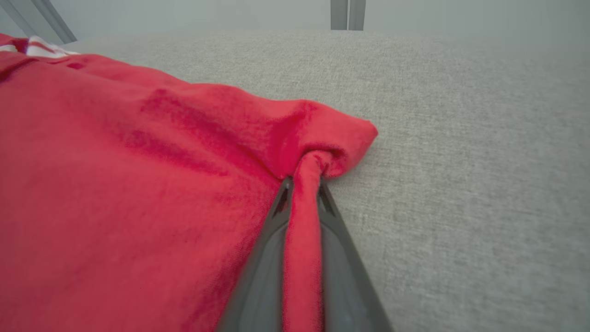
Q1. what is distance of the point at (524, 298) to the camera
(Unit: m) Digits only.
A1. 0.071

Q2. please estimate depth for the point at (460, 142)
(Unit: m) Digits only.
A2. 0.115

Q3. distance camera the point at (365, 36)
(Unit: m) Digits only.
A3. 0.226

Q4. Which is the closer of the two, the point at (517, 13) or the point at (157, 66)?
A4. point at (157, 66)

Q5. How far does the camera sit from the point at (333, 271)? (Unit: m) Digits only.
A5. 0.061

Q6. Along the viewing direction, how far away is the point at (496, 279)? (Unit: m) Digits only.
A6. 0.076

